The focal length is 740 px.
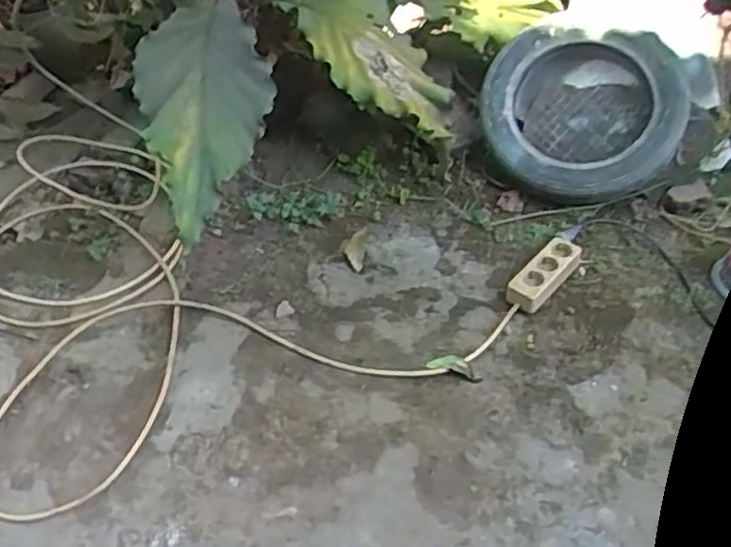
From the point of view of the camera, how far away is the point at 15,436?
118.1 cm

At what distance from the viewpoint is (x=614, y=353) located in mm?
1168

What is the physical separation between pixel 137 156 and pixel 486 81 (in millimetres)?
706

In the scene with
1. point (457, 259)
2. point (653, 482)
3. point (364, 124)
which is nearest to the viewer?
point (653, 482)

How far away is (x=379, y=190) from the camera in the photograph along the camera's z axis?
1414 millimetres

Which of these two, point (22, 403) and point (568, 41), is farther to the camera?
point (568, 41)

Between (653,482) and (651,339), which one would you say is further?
(651,339)

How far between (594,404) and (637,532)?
0.198 meters

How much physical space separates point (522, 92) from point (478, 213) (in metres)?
0.249

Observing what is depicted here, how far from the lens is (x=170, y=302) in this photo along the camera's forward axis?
1282 millimetres

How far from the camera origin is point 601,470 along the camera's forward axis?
105.7 centimetres

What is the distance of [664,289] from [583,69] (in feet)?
1.486

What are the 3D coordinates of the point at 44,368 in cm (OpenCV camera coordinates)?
(-54.1, 16.0, 124.3)

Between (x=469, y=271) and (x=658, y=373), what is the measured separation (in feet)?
1.146

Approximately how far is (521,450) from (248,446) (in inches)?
16.13

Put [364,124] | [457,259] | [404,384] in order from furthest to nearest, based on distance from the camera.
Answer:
[364,124]
[457,259]
[404,384]

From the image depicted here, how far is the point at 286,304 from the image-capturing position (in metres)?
1.274

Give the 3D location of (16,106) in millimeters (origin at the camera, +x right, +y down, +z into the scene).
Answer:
(-754, -362, 1592)

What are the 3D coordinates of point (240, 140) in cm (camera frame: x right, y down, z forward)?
(-19.7, -20.9, 115.7)

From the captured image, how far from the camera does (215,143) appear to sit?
112.8 cm

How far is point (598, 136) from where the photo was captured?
1.388 meters

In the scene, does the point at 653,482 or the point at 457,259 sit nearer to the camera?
the point at 653,482

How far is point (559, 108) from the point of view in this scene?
4.605 ft
